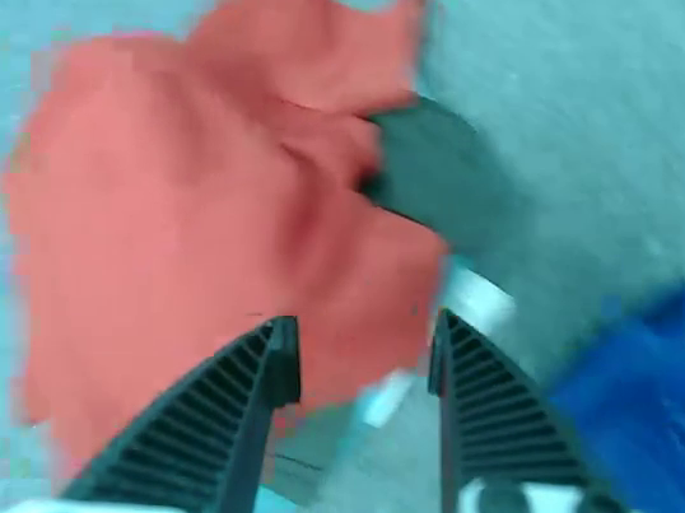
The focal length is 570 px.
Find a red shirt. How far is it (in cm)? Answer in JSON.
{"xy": [183, 208], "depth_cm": 18.5}
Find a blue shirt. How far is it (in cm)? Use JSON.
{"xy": [655, 400], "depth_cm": 26.0}
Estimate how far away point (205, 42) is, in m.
0.292
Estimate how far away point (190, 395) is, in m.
0.100
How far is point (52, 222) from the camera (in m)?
0.217
